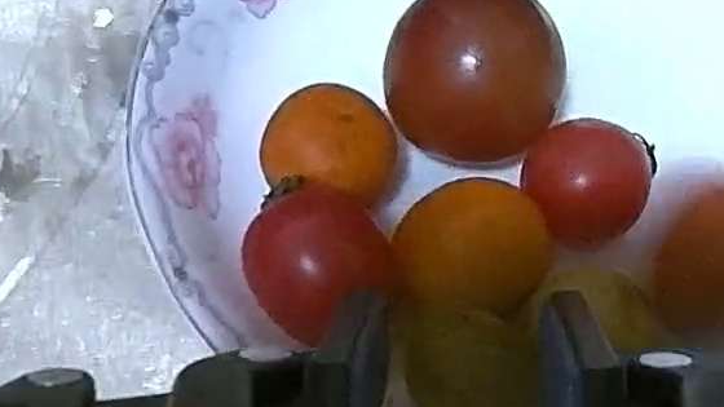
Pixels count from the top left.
If the aim is to nudge the red tomato at [587, 172] so it ends up further from the dark red round fruit at [472, 61], should the gripper contact the red tomato at [587, 172] on its right or left side from the camera's perspective?
Answer:
Left
Looking at a transparency of this image from the side where it reads correctly, is the white floral plate at [710, 32] to the right or left?
Answer:
Right
To close the gap between the dark red round fruit at [472, 61] and the red tomato at [587, 172] by moving only the red tomato at [587, 172], which way should the arm slide it in the image, left or right?
Answer:
Left
Scrolling through this picture from its lower end, which of the dark red round fruit at [472, 61] or the red tomato at [587, 172] do you come across first?
Answer:
The red tomato
